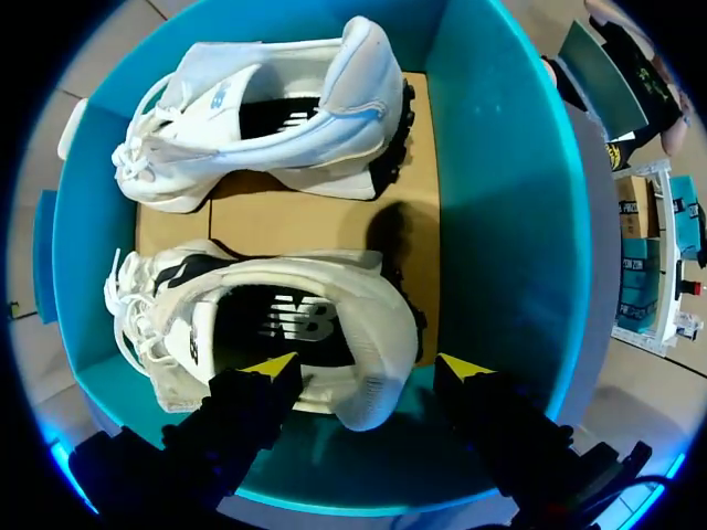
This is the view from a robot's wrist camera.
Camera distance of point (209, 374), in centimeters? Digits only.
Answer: 8.1
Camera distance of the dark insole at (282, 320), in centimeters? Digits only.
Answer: 14.1
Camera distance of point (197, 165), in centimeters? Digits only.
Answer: 9.2
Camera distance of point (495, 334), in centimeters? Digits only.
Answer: 9.9
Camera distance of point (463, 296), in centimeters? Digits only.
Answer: 14.1
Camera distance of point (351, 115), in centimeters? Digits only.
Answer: 8.2
